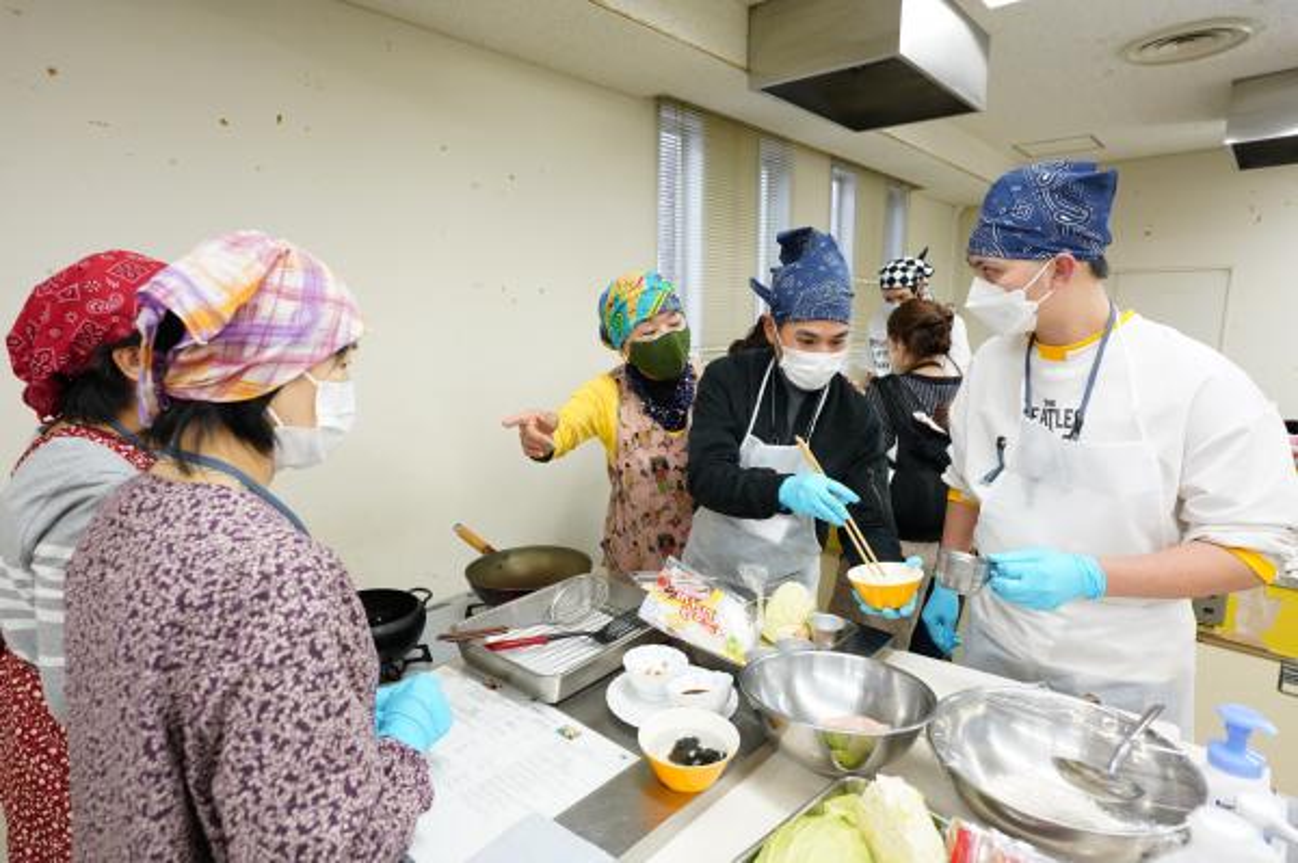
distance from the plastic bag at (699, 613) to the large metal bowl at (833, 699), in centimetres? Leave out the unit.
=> 23
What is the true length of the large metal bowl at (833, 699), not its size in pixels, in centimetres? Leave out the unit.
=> 25
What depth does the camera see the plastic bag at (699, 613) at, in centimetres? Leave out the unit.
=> 120
